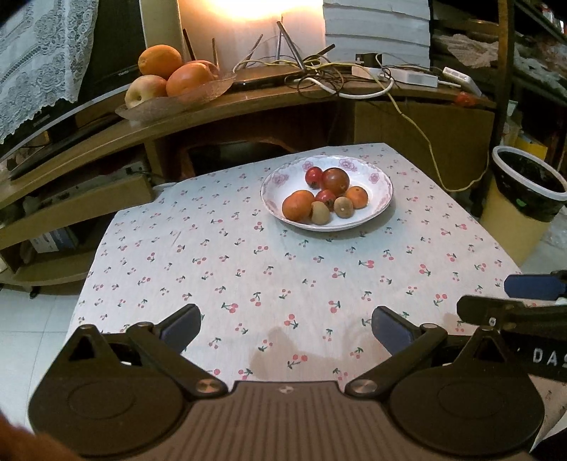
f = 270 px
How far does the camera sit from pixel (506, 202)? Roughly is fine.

about 48 centimeters

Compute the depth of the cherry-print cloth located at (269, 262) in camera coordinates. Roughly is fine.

about 31 centimeters

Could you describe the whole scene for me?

A table covered with a light, patterned cloth stands in front of a wooden cabinet, with a plate of round, fruit-like items near its far edge. The cabinet top holds a glass bowl of larger fruit and a tangle of cables, and there is a bin with a black liner to the right. Black gripper parts fill the bottom of the view.

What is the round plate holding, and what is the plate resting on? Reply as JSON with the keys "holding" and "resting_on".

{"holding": "assorted fruit", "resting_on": "table with a patterned cloth"}

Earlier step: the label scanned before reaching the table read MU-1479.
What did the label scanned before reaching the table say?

It read MU-1479.

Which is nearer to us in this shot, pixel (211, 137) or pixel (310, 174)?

pixel (310, 174)

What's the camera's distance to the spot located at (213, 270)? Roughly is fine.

about 31 centimeters

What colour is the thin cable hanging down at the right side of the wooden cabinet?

The hanging cable is yellow.

